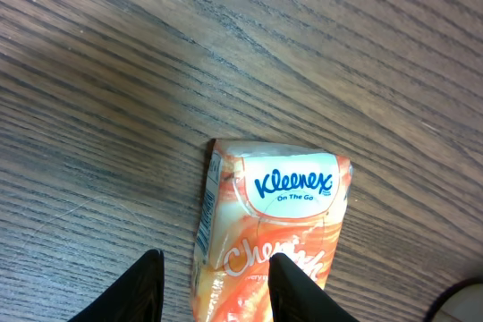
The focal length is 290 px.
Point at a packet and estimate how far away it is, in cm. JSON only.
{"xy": [274, 207], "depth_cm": 10.9}
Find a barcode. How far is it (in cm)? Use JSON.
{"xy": [202, 240], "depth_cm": 12.0}
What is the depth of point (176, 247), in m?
0.127
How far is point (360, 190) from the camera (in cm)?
14.2
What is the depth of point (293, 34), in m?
0.118
